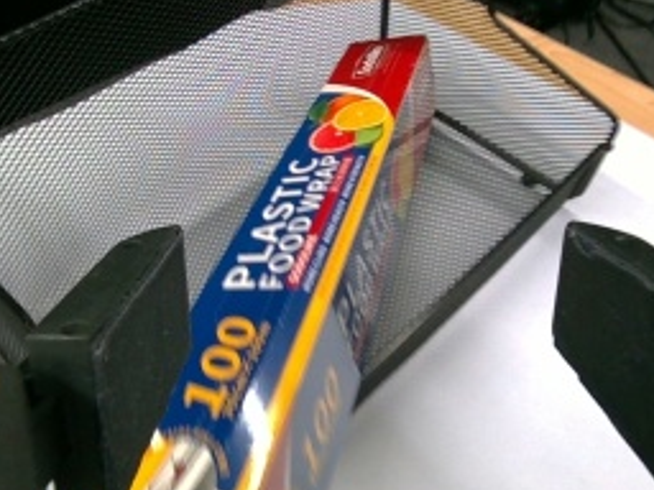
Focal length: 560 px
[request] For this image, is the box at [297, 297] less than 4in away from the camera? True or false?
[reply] False.
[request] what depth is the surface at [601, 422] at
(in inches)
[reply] 11.2in.
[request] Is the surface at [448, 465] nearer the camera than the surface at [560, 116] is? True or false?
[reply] True.
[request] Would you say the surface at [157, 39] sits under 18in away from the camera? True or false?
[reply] True.
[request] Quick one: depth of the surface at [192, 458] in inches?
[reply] 6.3in.
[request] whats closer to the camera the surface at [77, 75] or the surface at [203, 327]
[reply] The surface at [203, 327].
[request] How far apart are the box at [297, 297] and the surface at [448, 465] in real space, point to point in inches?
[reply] 5.3in.
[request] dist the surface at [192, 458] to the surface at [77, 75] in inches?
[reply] 7.3in.
